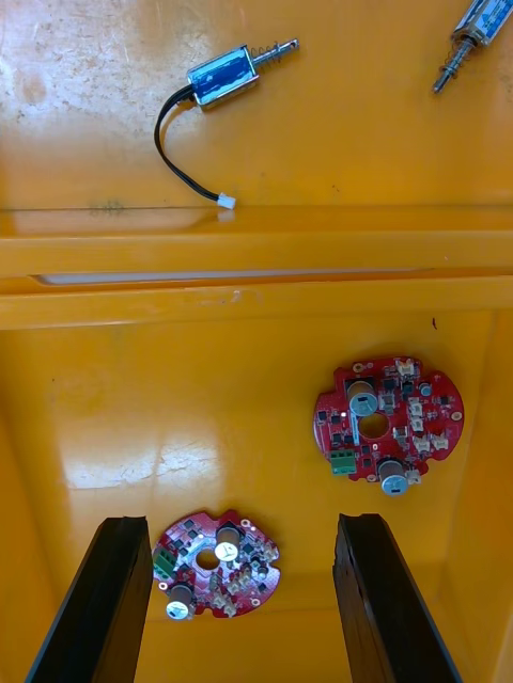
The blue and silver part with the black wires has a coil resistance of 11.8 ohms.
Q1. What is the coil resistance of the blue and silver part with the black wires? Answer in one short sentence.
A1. Its coil resistance is 11.8 ohms.

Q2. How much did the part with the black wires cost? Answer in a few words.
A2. Can't tell from the photo.

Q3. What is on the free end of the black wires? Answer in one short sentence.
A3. A small white connector is on the free end of the black wires.

Q4. Checking: how far is the round red circuit boards at [388, 424] from my camera right now (millimeters)? Roughly is fine. Answer in JSON.
A4. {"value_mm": 262}

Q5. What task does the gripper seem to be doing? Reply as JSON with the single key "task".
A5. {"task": "picking up or sorting electronic parts"}

